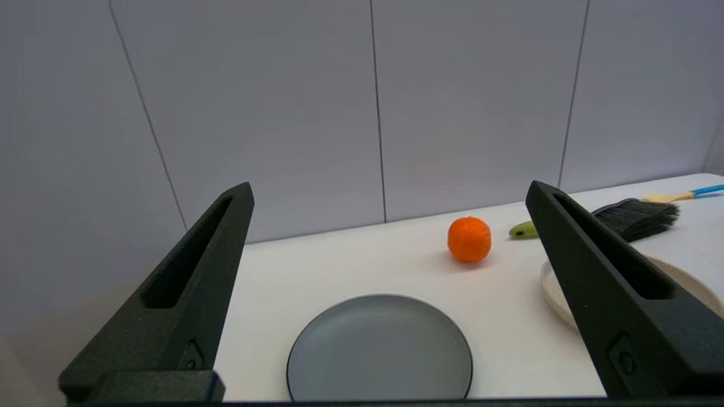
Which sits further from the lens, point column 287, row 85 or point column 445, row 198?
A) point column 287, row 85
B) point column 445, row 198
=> B
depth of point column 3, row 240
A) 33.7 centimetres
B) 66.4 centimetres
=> B
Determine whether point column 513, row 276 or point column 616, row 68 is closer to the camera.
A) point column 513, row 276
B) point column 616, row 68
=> A
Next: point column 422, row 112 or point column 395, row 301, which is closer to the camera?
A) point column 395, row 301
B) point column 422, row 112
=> A
